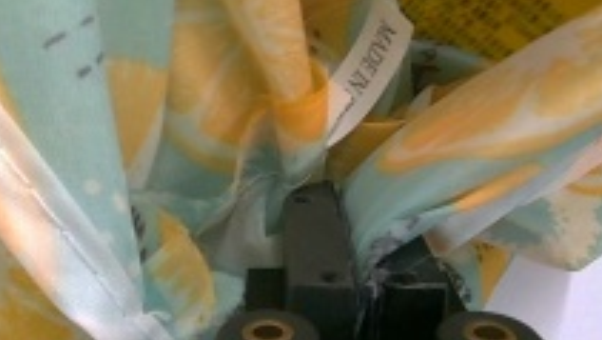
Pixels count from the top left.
Operator: Compute the depth of the spot at x=298, y=290 in camera coordinates.
Robot: About 77 millimetres from the camera.
Operator: Next, the distance between the spot at x=195, y=212 and the spot at x=255, y=115.
Robot: Close to 19 millimetres.
Operator: From the camera, how far is the spot at x=195, y=212?
Robot: Somewhere near 103 millimetres.
Operator: Work out which of the spot at x=206, y=152 and the spot at x=329, y=321 is closer to the camera.
Robot: The spot at x=329, y=321 is the nearer one.
Operator: Give the depth of the spot at x=258, y=184 relative to the camera.
Robot: I'd say 104 millimetres.
